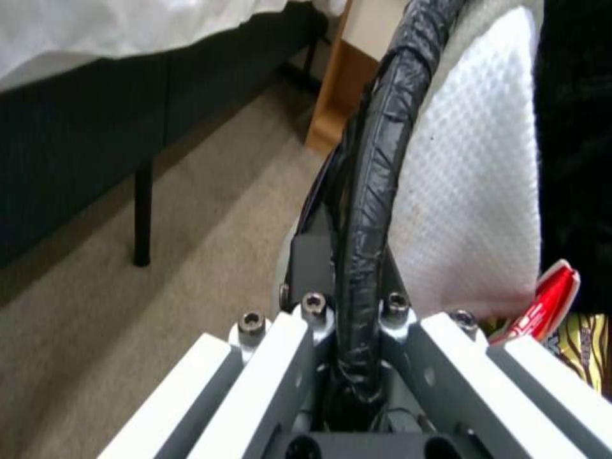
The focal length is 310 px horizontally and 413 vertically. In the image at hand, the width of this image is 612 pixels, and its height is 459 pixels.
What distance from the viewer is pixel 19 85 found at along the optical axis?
21.6cm

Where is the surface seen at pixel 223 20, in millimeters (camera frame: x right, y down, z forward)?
(-87, -167, 332)

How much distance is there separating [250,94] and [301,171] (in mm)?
336

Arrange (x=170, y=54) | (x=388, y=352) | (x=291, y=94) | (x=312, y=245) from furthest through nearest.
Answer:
(x=291, y=94) > (x=170, y=54) > (x=312, y=245) > (x=388, y=352)

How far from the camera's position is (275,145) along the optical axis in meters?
0.94

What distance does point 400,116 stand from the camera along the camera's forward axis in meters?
0.09

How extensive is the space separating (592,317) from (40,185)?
1.381ft

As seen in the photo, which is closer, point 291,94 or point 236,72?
point 236,72

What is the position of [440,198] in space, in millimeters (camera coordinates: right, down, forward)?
(53, -8, 119)

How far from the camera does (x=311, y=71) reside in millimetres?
1324

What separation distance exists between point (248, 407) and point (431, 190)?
9.0 cm

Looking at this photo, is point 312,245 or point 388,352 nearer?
point 388,352

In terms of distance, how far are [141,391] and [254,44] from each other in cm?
48.3

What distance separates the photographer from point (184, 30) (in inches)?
10.93

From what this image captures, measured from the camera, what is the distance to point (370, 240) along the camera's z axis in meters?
0.09

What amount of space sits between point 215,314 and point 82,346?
0.19 m

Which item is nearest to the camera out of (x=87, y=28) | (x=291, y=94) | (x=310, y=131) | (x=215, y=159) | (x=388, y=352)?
(x=388, y=352)

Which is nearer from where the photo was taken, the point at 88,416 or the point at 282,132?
the point at 88,416

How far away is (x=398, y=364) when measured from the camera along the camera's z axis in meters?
0.09

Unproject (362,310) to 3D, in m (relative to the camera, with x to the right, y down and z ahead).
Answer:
(0.016, 0.017, 0.085)

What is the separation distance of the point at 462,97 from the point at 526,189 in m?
0.04

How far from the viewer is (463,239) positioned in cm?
12.7

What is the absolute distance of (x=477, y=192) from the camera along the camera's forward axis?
116 millimetres
